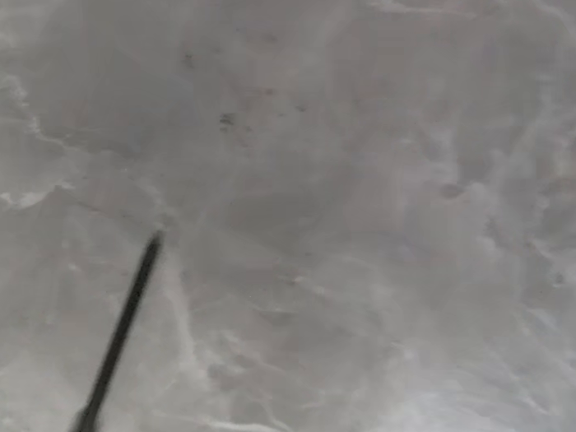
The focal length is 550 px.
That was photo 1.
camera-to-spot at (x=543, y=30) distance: 18.3cm
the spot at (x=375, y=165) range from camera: 17.8cm
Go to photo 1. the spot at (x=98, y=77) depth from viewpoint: 17.5cm
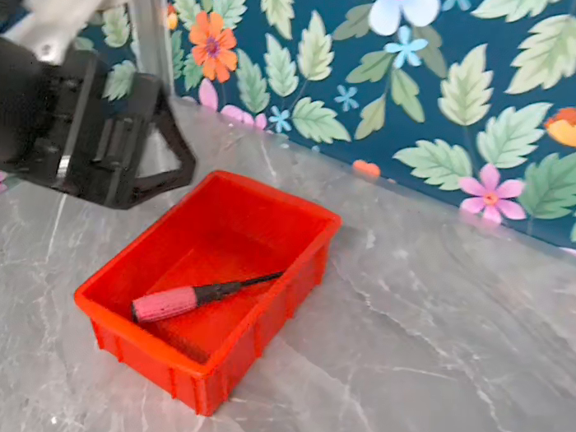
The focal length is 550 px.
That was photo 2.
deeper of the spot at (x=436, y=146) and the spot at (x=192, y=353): the spot at (x=436, y=146)
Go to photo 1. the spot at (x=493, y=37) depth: 18.2cm
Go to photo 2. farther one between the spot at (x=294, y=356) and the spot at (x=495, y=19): the spot at (x=495, y=19)
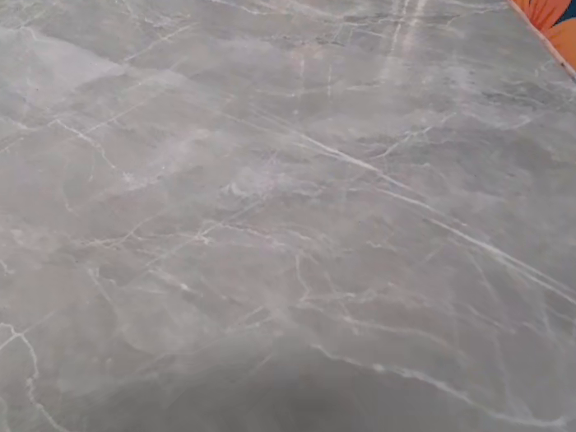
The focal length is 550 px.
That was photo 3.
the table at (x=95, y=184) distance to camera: 24.6cm
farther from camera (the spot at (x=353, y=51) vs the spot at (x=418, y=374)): the spot at (x=353, y=51)
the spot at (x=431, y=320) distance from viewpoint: 23.4cm
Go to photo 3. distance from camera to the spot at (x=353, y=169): 27.9cm
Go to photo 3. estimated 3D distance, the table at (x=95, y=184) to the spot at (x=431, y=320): 15.0cm
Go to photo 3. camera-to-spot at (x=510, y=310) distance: 24.4cm
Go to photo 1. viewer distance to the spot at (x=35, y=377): 16.8cm
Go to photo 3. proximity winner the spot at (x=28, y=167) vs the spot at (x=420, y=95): the spot at (x=28, y=167)
